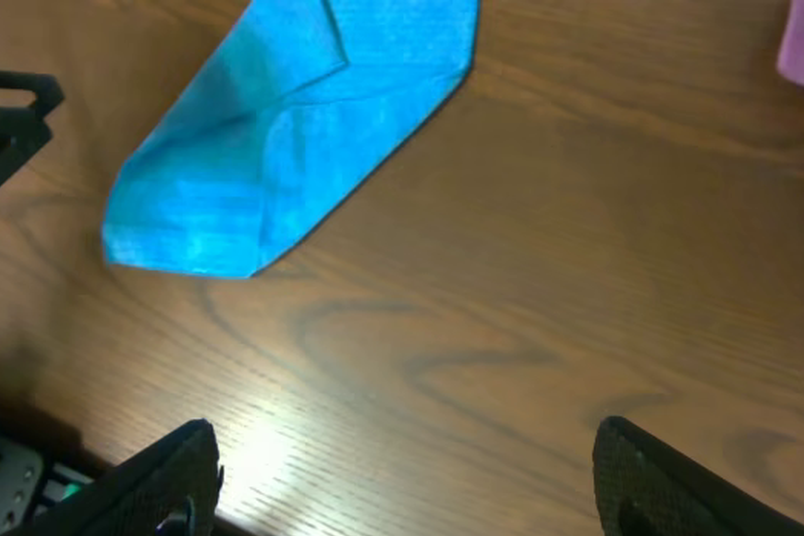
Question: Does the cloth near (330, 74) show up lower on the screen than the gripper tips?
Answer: no

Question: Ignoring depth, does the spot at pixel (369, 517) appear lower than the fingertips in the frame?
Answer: yes

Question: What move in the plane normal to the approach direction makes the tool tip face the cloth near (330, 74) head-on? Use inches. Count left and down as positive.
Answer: (+2.4, -2.0)

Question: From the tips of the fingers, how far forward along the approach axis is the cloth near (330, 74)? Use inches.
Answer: 15.1

